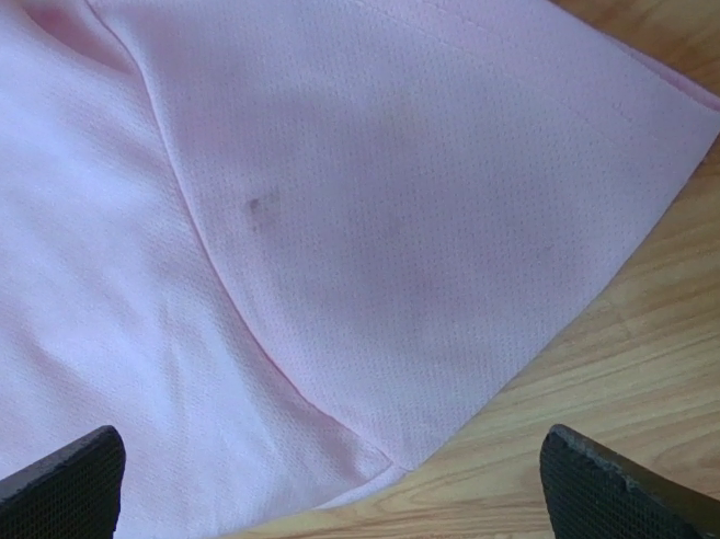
how much further forward from the fingertips to the cloth at (214, 199)
Measure in centimeters. -> 7.6 cm
Are the gripper and the cloth at (214, 199) aligned to within 1.8 cm? Return a boolean. -> false
